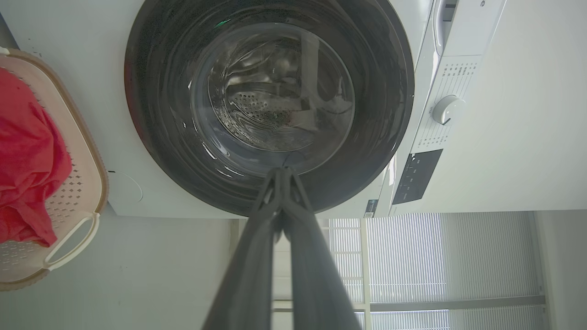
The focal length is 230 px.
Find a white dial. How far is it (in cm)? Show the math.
Location: (449, 108)
Edges: (440, 123), (456, 96)
Apparent span = sqrt((456 - 440)^2 + (123 - 96)^2) = 31 px
True span: about 5.7 cm
Depth = focal length * true span / apparent span = 230 * 5.7 / 31 = 42.3 cm
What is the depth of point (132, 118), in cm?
40.1
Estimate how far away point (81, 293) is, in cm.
52.8
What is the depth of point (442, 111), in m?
0.427
